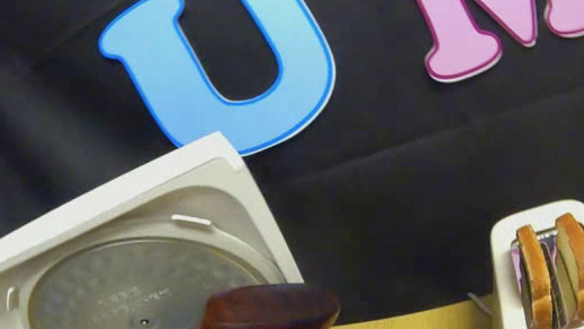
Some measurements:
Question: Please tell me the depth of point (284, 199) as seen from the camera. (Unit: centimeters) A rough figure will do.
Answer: The camera is 54cm from point (284, 199).

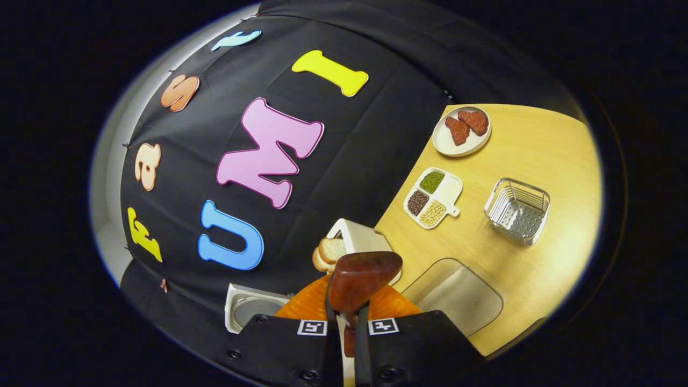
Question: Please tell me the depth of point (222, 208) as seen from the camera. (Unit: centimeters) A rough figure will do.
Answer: The camera is 55cm from point (222, 208).

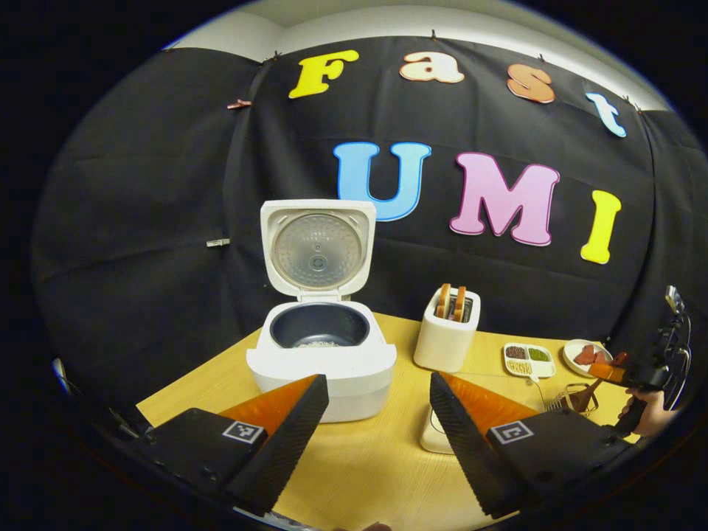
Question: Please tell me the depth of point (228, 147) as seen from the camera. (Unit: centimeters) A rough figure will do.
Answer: The camera is 82cm from point (228, 147).

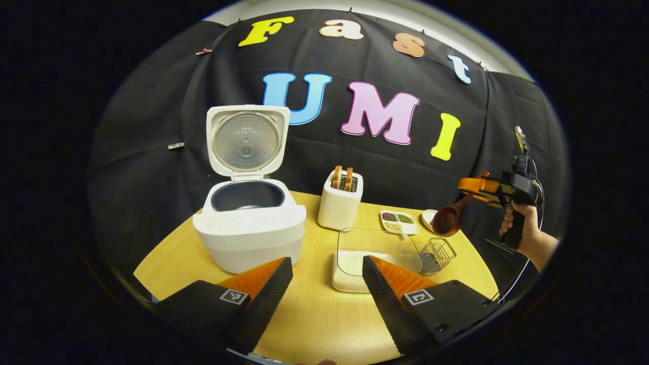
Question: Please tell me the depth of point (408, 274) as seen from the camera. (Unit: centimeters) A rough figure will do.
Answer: The camera is 10cm from point (408, 274).

